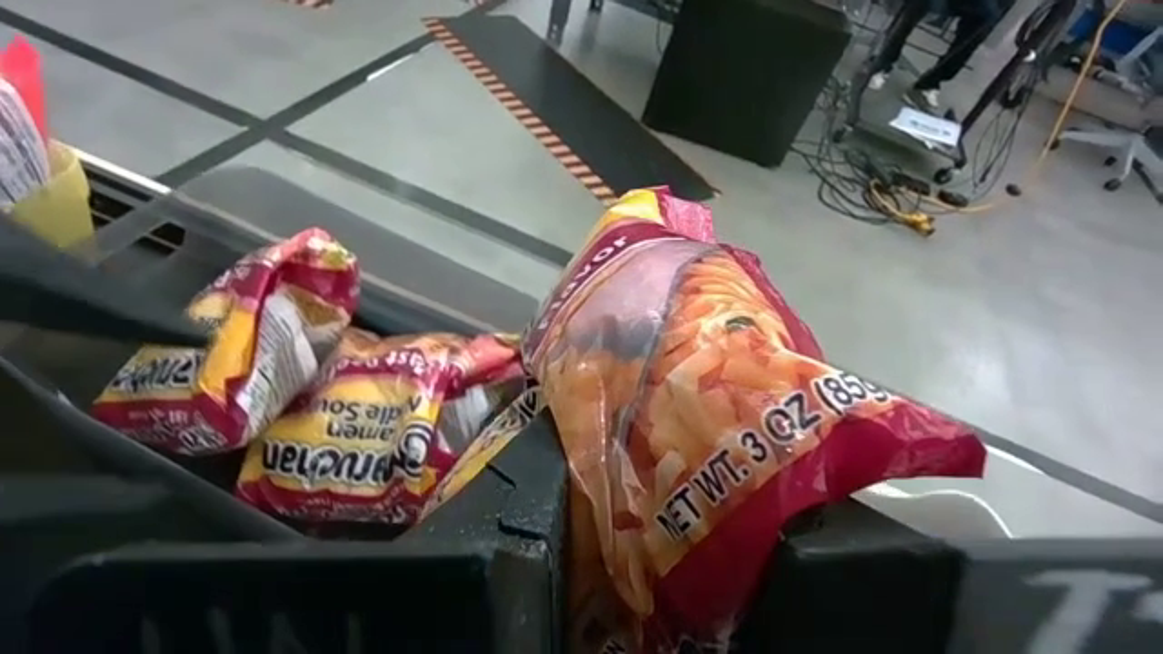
In the real world, how wide is the packet near (191, 400) in cm? Answer in JSON.
Answer:
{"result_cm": 5.2}
how big is the packet near (191, 400) lengthwise
Report lengths in cm. Answer in JSON.
Answer:
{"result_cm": 10.9}
